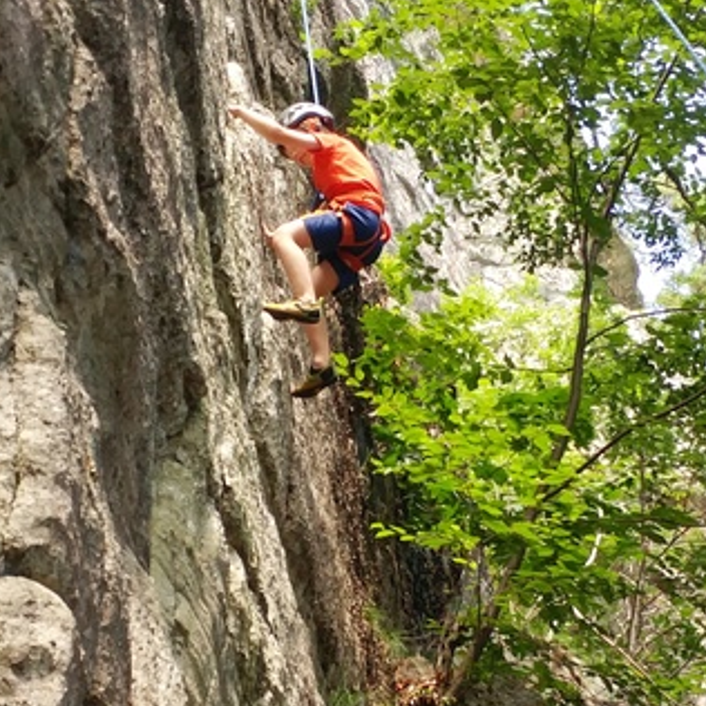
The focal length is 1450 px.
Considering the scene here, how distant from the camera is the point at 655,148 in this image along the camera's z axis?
9205 millimetres

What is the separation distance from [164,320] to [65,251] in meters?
0.85

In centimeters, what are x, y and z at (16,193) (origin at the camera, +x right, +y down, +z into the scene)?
(-93, -44, 405)

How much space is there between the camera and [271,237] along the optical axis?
688cm

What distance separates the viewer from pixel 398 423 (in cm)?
938

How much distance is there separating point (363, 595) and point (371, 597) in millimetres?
500

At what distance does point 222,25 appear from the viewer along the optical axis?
771cm

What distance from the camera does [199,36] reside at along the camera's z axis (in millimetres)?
6060

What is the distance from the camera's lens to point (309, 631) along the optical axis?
24.2 feet

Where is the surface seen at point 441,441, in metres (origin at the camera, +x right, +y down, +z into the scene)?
(0.54, 0.54, 8.81)

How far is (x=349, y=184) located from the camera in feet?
23.8

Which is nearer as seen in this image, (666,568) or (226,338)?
(226,338)

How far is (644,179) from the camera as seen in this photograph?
38.1 feet

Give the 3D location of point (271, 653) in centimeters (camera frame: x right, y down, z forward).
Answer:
(-33, 123, 590)

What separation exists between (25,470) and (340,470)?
5829mm

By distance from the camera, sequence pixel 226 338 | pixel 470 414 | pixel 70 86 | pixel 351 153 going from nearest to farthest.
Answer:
pixel 70 86, pixel 226 338, pixel 351 153, pixel 470 414

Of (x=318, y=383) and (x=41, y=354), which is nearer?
(x=41, y=354)

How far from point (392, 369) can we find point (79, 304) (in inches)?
224

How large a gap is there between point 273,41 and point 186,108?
4420 mm

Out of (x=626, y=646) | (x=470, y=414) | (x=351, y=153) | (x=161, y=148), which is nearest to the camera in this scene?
(x=161, y=148)

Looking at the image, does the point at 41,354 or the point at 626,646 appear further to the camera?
the point at 626,646

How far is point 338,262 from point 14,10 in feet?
11.5

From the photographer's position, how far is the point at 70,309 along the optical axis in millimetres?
4301
